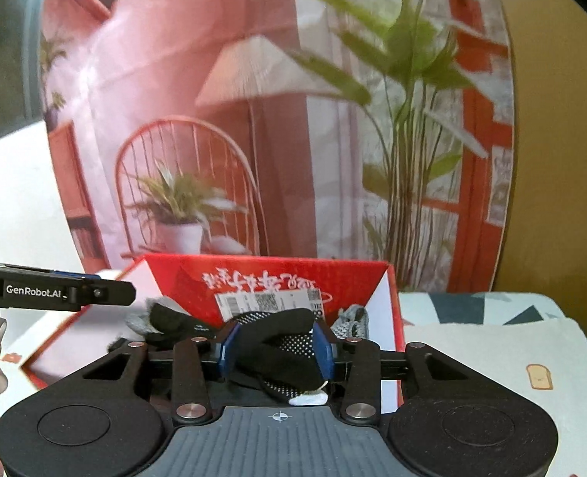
Query: Report the depth value at the black dotted glove at column 286, row 336.
Result: 22.3 cm
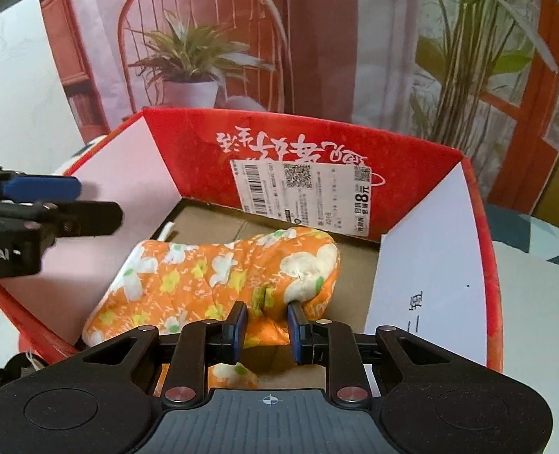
Query: Report the depth value at the white shipping label at column 304, row 197.
Result: 26.7 cm
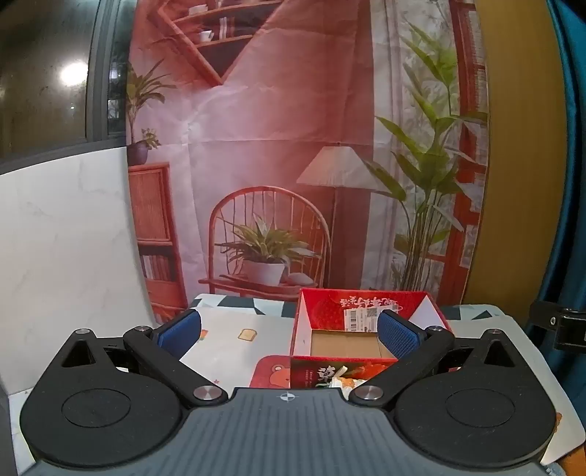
Query: Report the depth value at the red cardboard box at column 332, row 311.
Result: 62.1 cm
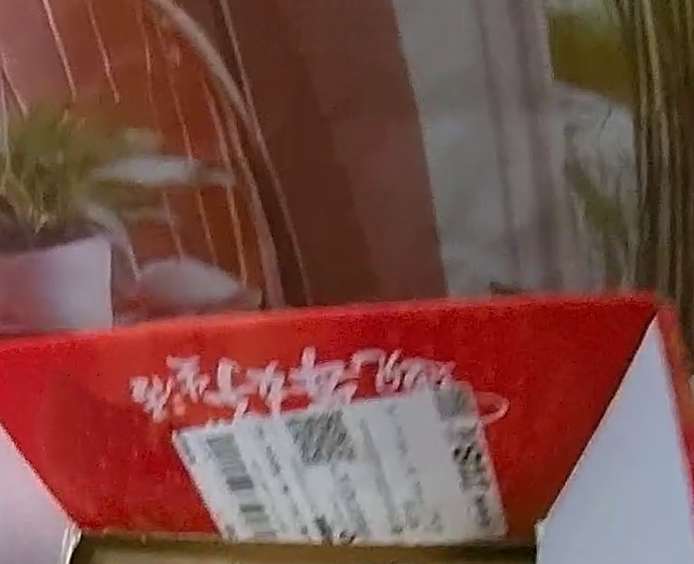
Query: Report the depth value at the spot at pixel column 541, row 92.
Result: 50.6 cm
